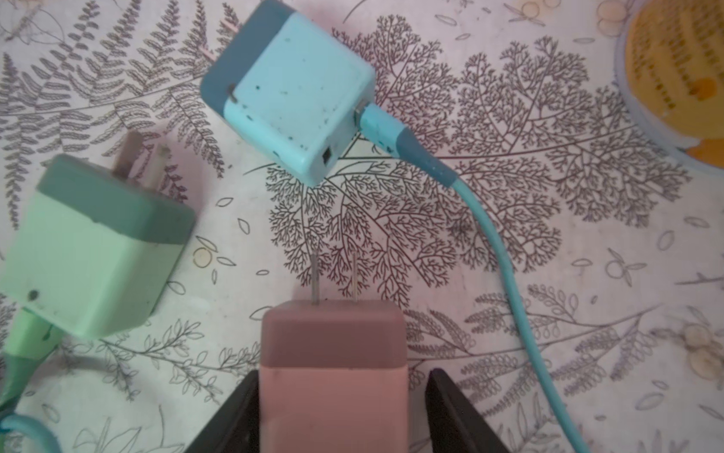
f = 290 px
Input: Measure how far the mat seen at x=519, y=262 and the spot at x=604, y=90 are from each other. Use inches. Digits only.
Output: 2.8
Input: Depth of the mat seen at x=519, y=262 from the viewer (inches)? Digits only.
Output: 4.2
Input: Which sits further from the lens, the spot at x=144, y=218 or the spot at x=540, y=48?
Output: spot at x=540, y=48
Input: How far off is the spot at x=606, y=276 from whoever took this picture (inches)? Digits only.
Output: 4.2
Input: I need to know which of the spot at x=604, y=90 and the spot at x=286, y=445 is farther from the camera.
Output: spot at x=604, y=90
